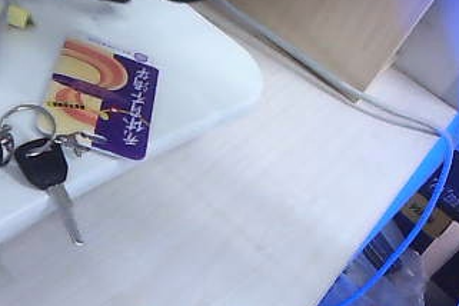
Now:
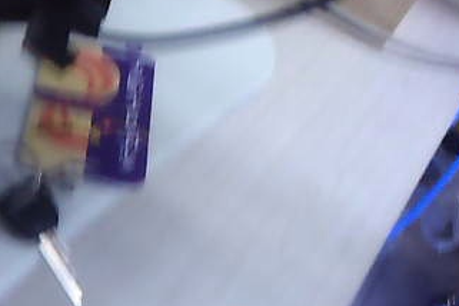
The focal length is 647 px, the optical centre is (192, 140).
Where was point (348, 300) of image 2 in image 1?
[315, 301]
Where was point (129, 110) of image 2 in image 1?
[134, 104]
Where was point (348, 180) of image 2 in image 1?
[319, 204]
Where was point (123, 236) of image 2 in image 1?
[115, 219]
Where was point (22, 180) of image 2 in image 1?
[38, 139]
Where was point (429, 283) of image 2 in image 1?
out of view
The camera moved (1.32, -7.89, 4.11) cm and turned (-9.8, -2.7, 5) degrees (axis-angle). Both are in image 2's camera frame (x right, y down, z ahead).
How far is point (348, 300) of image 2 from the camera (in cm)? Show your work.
Match in image 1: (315, 301)
Lens distortion: small
With the camera's turn undone = (315, 301) rotated by (9.8, 2.7, -5) degrees = (352, 176)
Shift in y = 176 - 300 = -124 px
Pixels from centre = 176 - 140 = 36 px
Depth = (focal length * move down - pixels from centre * move ahead) / shift = (647 * (-7.89) - 36 * 4.11) / (-124) = (-5104.83 - 147.96) / (-124) = -5252.79 / (-124) = 42.4 cm
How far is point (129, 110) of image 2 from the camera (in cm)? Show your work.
Match in image 1: (134, 104)
Lens distortion: small
With the camera's turn undone = (134, 104) rotated by (9.8, 2.7, -5) degrees = (156, -5)
Shift in y = -5 - 110 = -115 px
Pixels from centre = -5 - 140 = -145 px
Depth = (focal length * move down - pixels from centre * move ahead) / shift = (647 * (-7.89) - (-145) * 4.11) / (-115) = (-5104.83 - (-595.95)) / (-115) = -4508.88 / (-115) = 39.2 cm
